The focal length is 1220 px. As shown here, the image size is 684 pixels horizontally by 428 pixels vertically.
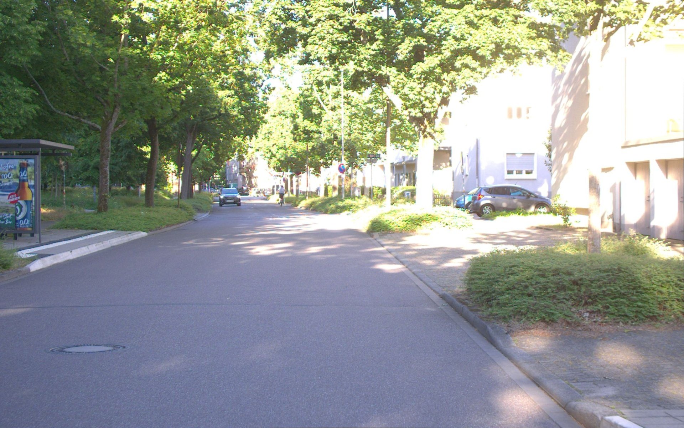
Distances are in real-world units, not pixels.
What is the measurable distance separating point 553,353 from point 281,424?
401 centimetres

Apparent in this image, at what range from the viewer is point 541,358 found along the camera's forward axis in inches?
456

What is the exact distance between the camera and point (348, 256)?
26.3 meters

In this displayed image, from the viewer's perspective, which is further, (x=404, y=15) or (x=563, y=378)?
(x=404, y=15)

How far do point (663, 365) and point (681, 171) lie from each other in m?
19.4

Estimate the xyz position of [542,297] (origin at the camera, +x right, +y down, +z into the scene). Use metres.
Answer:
(2.13, 0.92, 12.88)

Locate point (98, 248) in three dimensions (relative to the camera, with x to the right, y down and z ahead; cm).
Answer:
(-561, 90, 2834)

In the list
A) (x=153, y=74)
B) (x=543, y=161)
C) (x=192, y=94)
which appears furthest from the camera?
(x=543, y=161)

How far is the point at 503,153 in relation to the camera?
69852 millimetres

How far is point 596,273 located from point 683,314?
3.36ft

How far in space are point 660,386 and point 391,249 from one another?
19689mm

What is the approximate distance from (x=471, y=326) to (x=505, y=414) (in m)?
5.23

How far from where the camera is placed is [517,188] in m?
58.0

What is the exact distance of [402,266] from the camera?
930 inches

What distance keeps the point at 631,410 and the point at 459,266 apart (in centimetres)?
1422

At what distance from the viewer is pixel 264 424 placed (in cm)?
852

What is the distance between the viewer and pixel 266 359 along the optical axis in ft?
37.6

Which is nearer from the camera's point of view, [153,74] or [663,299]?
[663,299]

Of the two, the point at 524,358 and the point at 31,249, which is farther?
the point at 31,249

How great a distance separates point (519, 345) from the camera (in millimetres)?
12069

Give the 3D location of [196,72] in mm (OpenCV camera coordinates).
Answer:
(-5232, -4973, 44628)

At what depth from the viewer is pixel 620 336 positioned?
12.3 meters

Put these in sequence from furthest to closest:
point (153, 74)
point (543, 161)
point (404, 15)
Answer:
point (543, 161)
point (153, 74)
point (404, 15)
